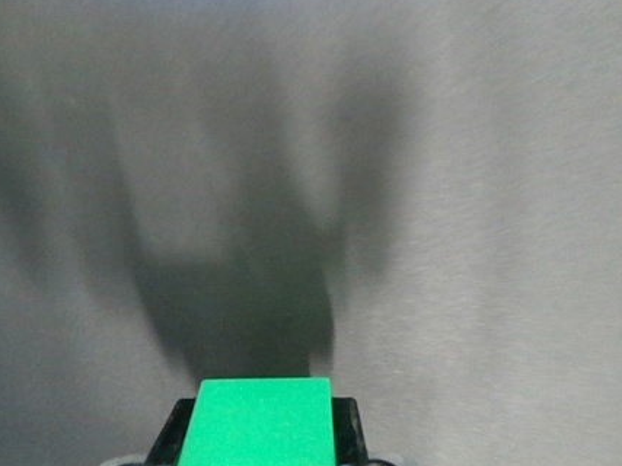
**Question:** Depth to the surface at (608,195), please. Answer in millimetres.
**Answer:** 154

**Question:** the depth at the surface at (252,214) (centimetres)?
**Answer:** 15.9

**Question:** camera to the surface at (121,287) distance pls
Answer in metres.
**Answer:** 0.169

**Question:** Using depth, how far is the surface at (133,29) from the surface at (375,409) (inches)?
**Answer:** 5.3

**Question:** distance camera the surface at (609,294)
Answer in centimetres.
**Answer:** 16.7

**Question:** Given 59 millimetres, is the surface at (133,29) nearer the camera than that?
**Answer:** Nope

